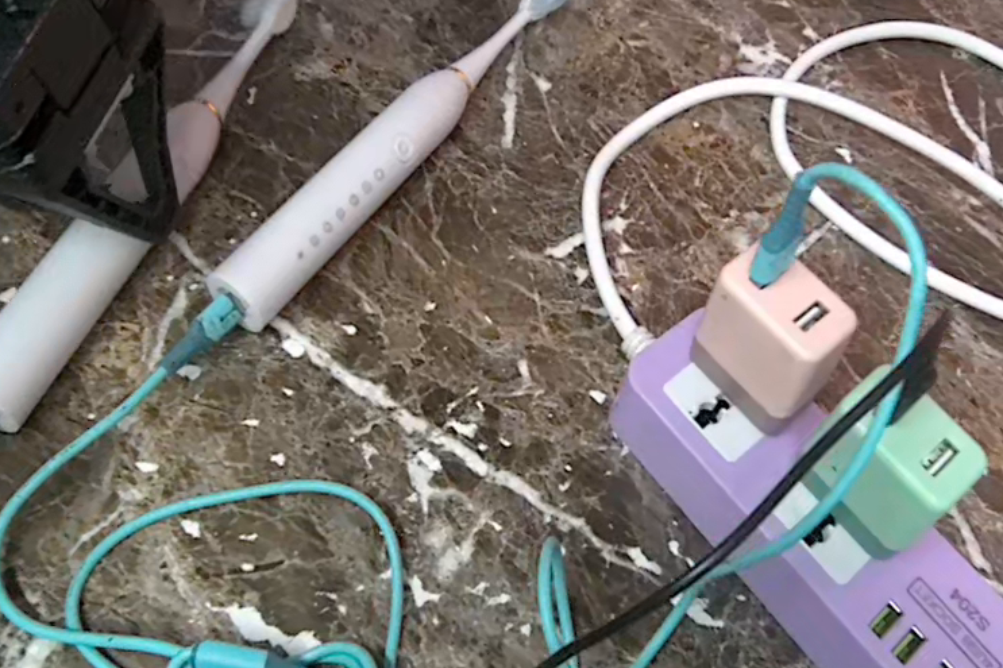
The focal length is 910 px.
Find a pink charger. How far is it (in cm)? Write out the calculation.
Position in the image: (775, 338)
Edges: (714, 285), (825, 384)
Apparent span = sqrt((825 - 714)**2 + (384 - 285)**2) = 149 px
Actual span ~ 4.3 cm
Distance = focal length * actual span / apparent span = 910 * 4.3 / 149 = 26.3 cm
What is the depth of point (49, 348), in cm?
29.6
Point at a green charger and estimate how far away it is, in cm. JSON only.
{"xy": [907, 477], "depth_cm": 25.3}
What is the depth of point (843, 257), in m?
0.385
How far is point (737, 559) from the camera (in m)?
0.292
